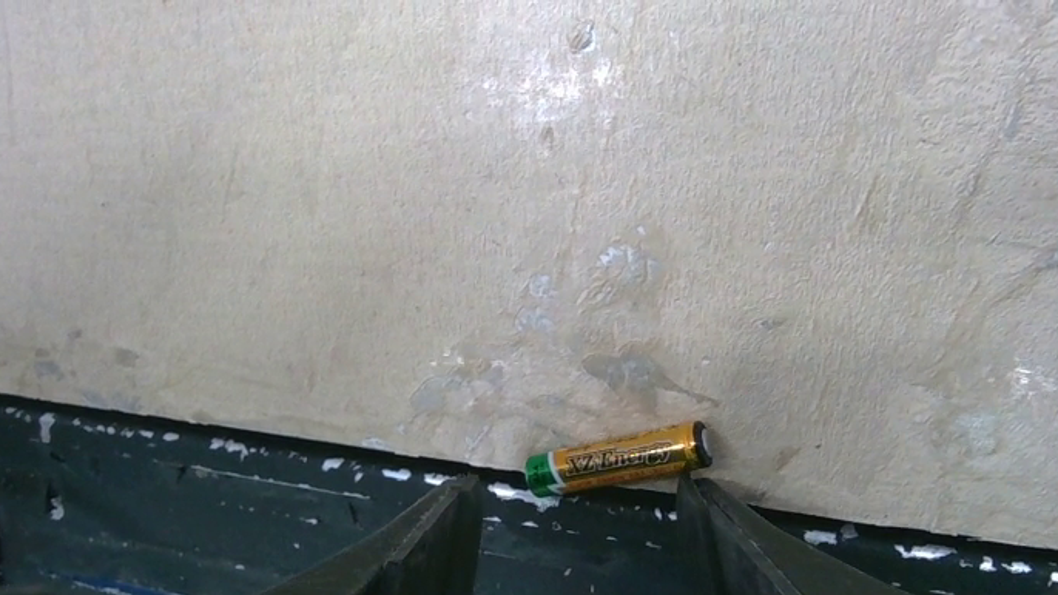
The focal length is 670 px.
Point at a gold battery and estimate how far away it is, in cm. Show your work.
Location: (619, 458)
Edge pixels: (526, 478), (707, 445)
Apparent span = √((707 - 526)² + (478 - 445)²) = 184 px
True span ≈ 4.4 cm
Distance from the camera = focal length × true span / apparent span = 670 × 4.4 / 184 = 16.0 cm
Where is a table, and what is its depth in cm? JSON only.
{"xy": [384, 231], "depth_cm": 15.7}
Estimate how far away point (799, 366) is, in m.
0.137
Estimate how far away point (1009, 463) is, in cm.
13.1
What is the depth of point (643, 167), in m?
0.134
